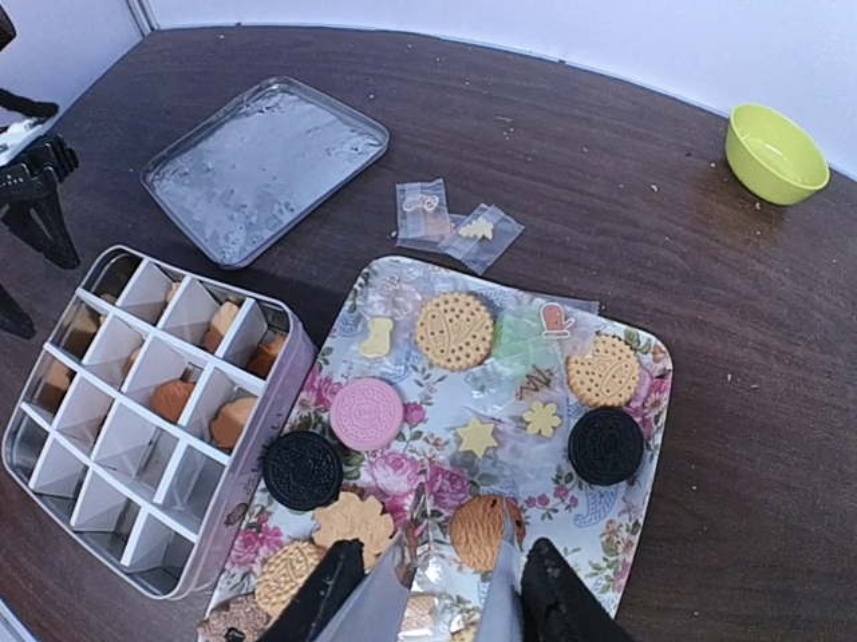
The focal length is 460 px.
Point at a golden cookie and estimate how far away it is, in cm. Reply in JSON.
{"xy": [453, 324], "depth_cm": 27.3}
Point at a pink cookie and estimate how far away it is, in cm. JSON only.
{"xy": [367, 411], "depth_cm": 26.3}
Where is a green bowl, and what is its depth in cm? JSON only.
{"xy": [771, 154], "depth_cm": 35.2}
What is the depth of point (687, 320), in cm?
29.2
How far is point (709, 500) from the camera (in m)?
0.235
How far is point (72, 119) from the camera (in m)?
0.457
